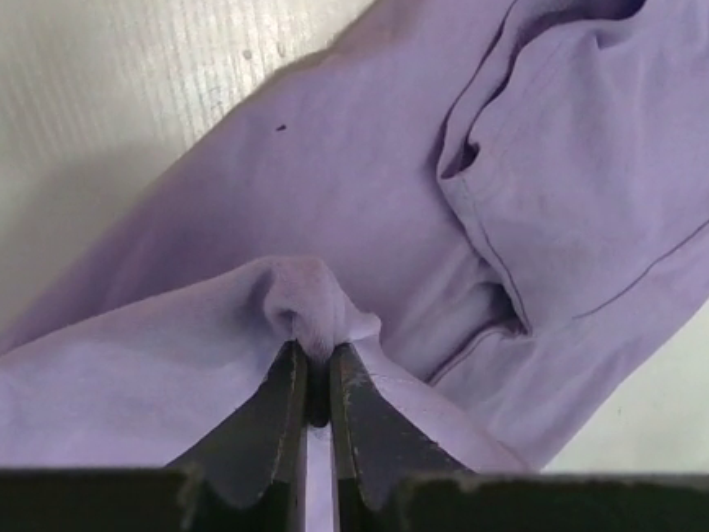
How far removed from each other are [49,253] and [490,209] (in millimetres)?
165

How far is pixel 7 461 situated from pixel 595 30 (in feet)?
0.83

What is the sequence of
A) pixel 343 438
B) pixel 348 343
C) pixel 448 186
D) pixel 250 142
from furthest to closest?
pixel 448 186 → pixel 250 142 → pixel 348 343 → pixel 343 438

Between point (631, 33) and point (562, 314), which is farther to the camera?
point (562, 314)

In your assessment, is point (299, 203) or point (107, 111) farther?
point (299, 203)

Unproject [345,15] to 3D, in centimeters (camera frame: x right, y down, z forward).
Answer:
(-0.3, -8.6, 22.2)

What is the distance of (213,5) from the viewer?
20.4 cm

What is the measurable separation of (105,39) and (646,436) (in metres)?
0.34

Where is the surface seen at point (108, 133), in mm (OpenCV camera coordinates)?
(-80, -43, 204)

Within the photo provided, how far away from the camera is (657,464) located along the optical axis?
1.277 feet

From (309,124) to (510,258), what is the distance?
4.18 inches

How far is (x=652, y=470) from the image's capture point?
0.39m

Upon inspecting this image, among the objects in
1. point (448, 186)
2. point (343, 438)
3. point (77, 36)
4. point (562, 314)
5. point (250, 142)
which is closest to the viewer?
point (343, 438)

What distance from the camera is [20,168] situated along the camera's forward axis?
0.646ft

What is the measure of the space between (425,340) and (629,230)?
0.348 ft

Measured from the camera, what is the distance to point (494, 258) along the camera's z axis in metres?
0.27

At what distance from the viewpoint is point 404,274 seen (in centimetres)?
25.9

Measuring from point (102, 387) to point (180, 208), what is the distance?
65mm

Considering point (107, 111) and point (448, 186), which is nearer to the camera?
point (107, 111)

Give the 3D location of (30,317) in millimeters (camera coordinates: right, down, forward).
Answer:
(-110, 18, 210)

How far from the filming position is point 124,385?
187 mm

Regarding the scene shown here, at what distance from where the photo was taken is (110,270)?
0.700ft

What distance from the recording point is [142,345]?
178 millimetres
